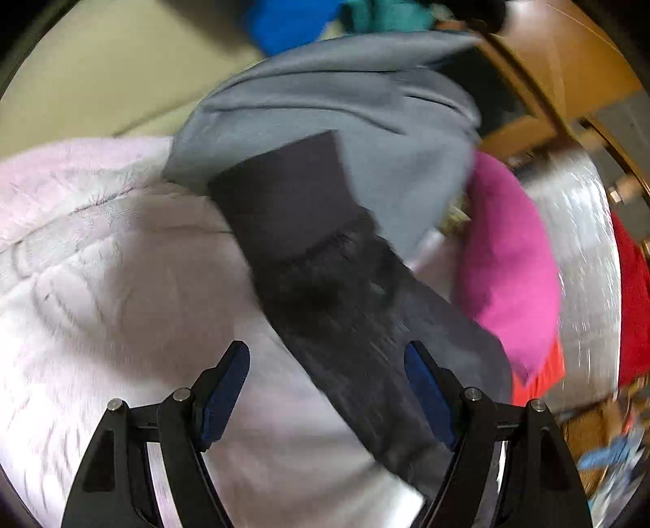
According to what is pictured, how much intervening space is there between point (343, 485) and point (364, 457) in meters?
0.029

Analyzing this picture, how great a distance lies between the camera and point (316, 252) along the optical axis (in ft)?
0.518

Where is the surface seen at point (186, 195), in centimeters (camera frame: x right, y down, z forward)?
(-8.7, -5.1, 13.3)

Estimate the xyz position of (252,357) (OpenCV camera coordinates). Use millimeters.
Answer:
(-41, 45, 132)

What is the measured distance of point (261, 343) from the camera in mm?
139

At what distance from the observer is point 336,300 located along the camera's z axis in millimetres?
156

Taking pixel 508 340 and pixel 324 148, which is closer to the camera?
pixel 324 148

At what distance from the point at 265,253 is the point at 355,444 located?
0.483ft

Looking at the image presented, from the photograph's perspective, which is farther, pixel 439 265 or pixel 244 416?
pixel 439 265

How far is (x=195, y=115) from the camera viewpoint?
0.408 ft

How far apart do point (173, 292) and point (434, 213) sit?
10.38 inches

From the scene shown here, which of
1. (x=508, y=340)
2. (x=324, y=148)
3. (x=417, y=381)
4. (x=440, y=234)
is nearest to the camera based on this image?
(x=417, y=381)

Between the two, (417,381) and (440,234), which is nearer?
(417,381)

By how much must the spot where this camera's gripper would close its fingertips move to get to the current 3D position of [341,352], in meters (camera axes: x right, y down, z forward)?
(0.011, 0.013, 0.021)

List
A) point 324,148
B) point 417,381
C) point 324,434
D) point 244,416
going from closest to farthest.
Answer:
point 417,381
point 244,416
point 324,434
point 324,148

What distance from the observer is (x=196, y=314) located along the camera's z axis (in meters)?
0.118

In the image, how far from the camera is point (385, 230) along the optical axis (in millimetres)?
228

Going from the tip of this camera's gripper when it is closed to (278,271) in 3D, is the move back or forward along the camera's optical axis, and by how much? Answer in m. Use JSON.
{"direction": "forward", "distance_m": 0.024}

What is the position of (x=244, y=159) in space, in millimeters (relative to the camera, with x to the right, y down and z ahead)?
(-55, -81, 150)

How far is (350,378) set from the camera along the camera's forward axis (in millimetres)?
151

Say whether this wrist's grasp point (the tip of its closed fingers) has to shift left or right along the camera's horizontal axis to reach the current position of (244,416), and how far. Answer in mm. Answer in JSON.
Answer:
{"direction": "left", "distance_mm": 43}

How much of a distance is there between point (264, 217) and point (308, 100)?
0.102 meters

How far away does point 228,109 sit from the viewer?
13.3cm

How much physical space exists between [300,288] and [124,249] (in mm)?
107

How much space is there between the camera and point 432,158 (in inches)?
9.19

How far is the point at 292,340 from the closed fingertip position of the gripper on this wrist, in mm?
27

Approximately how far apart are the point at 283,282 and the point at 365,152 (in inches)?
5.18
